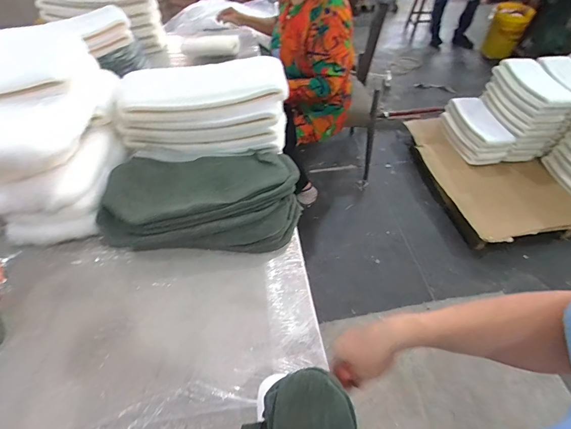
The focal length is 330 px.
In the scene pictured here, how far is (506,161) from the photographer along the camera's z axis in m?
1.832

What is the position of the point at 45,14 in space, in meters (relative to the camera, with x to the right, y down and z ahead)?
(-1.008, -0.840, 1.405)

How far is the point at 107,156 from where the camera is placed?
36.04 inches

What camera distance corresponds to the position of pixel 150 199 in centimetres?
83.4

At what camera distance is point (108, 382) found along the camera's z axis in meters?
0.647

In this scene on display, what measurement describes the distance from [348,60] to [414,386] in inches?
52.09

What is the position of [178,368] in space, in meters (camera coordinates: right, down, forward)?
(-0.210, 0.302, 0.655)

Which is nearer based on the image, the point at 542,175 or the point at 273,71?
the point at 273,71

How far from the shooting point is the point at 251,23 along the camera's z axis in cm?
167.0

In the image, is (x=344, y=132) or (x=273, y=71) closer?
(x=273, y=71)

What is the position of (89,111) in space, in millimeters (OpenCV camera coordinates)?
(-487, -256, 829)

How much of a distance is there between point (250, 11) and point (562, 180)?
1927 millimetres

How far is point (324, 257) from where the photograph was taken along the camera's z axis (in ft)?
5.458

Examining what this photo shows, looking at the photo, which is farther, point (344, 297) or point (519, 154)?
point (519, 154)

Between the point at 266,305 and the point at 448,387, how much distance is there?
3.270 feet

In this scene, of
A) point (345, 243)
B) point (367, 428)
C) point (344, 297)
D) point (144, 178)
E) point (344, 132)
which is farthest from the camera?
point (344, 132)

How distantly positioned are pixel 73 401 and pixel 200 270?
0.338 meters

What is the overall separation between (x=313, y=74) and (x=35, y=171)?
1.045m

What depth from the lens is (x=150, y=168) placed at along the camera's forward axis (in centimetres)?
91.5

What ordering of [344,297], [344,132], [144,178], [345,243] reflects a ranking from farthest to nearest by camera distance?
1. [344,132]
2. [345,243]
3. [344,297]
4. [144,178]

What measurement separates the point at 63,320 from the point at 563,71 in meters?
2.517

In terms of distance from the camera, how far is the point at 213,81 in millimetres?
972

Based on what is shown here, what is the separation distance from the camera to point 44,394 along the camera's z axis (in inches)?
24.94
